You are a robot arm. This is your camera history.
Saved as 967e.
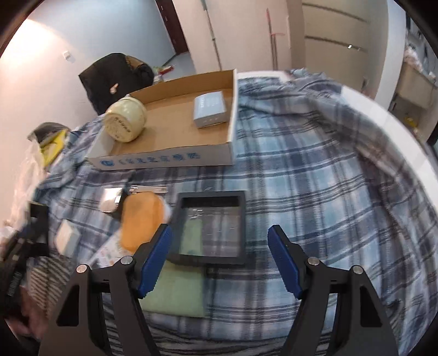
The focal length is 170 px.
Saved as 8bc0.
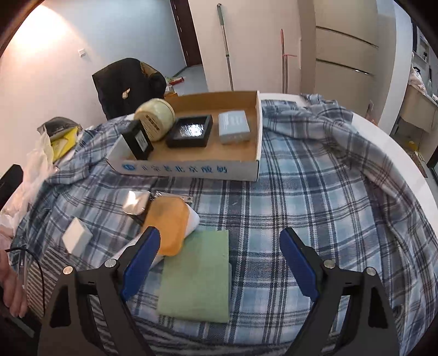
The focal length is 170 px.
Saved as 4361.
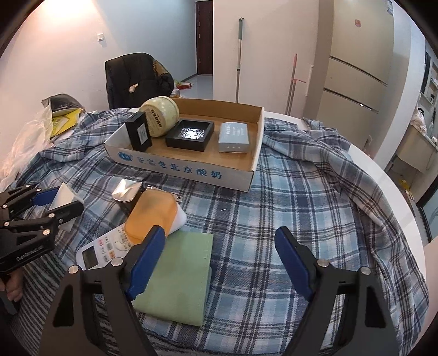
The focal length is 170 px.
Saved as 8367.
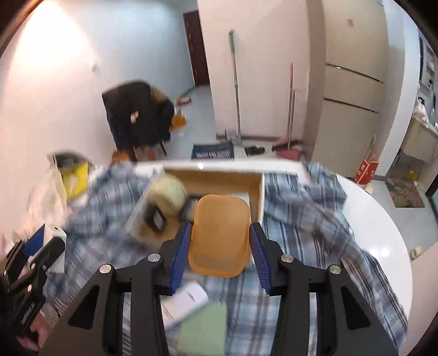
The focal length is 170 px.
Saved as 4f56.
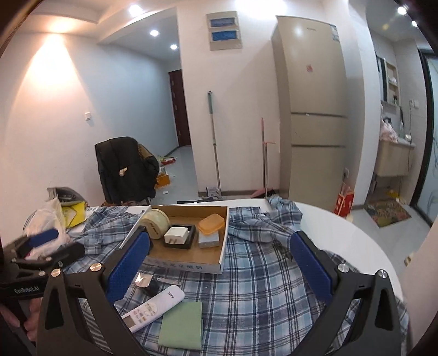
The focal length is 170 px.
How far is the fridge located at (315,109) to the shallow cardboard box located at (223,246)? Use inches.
46.8 inches.
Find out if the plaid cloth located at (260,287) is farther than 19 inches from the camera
Nope.
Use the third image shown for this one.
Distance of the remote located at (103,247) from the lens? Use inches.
5.4 inches.
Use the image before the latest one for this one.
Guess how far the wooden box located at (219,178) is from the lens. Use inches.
14.7 inches.
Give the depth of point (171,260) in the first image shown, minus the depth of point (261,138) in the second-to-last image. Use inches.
-62.0 inches.
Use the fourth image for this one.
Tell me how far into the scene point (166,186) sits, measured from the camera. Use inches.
12.1 inches.
